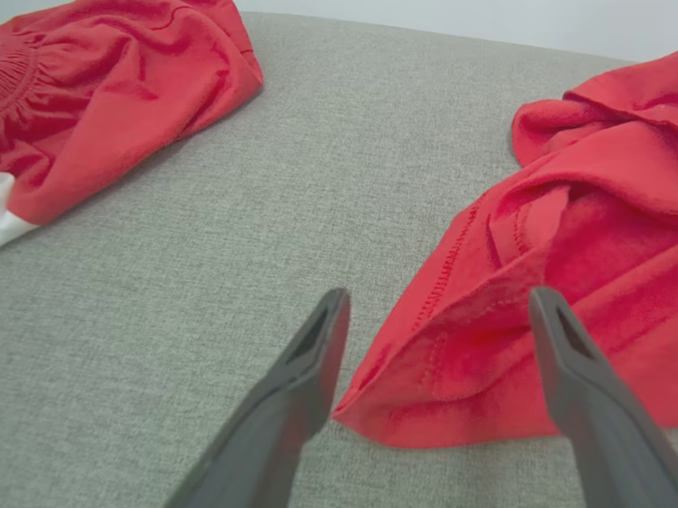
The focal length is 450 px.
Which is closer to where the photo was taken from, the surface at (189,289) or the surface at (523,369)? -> The nearer one is the surface at (523,369).
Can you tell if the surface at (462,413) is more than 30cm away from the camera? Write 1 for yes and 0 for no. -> 0
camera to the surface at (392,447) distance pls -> It's 14.1cm away.
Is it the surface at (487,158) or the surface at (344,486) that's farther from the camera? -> The surface at (487,158), by depth.
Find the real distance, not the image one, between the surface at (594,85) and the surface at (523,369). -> Somewhere around 17.2cm.
